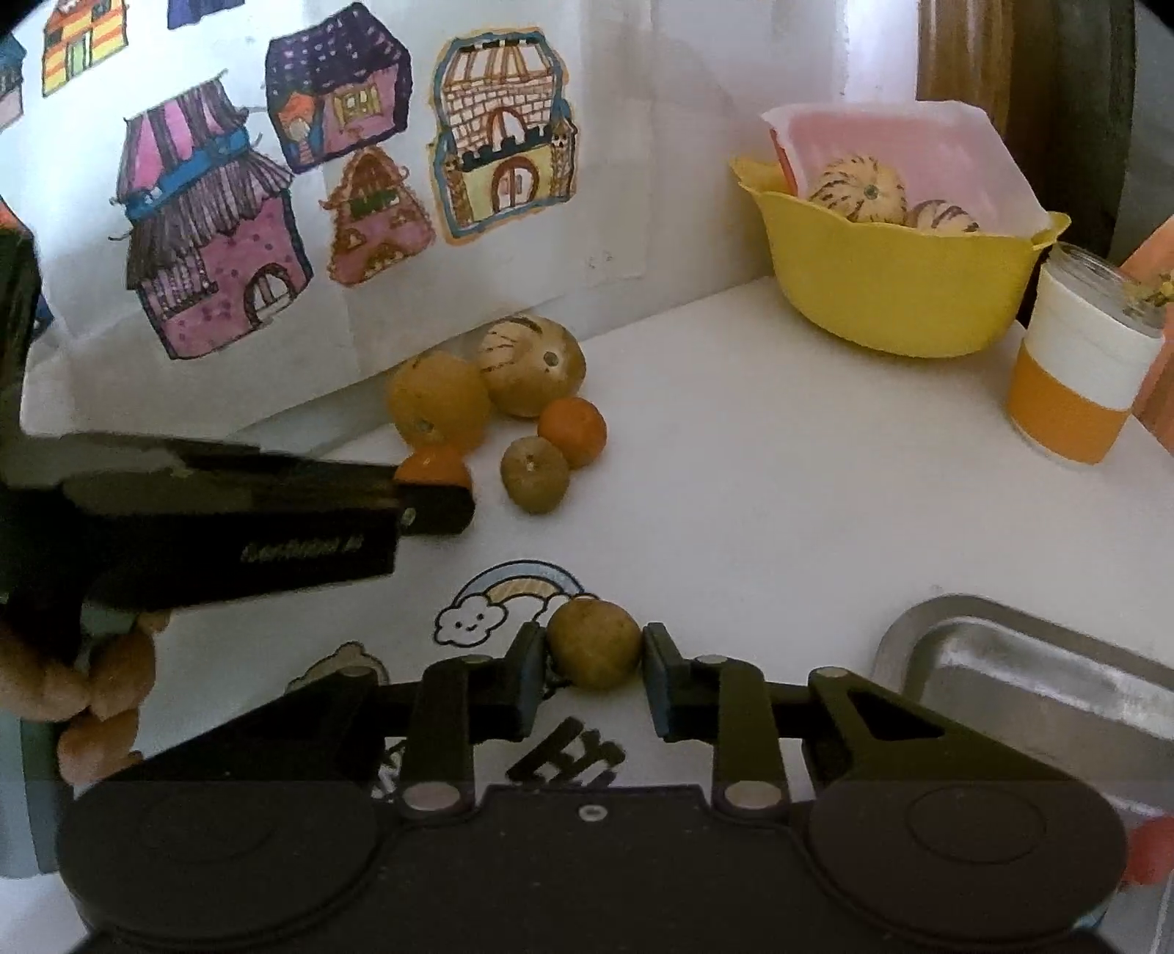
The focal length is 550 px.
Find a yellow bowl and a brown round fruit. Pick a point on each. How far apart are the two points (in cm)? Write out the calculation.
Yellow bowl: at (892, 283), depth ≈ 23.6 cm
Brown round fruit: at (595, 643), depth ≈ 13.5 cm
Difference in the image plane ≈ 21.4 cm
Depth difference = 23.6 - 13.5 = 10.1 cm
Distance = √(difference in the image plane² + depth difference²) = √(21.4² + 10.1²) = 23.7 cm
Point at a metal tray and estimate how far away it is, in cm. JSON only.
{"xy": [1028, 683], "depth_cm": 14.1}
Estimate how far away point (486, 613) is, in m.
0.19
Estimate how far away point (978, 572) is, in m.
0.18
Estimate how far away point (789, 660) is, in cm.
16.7
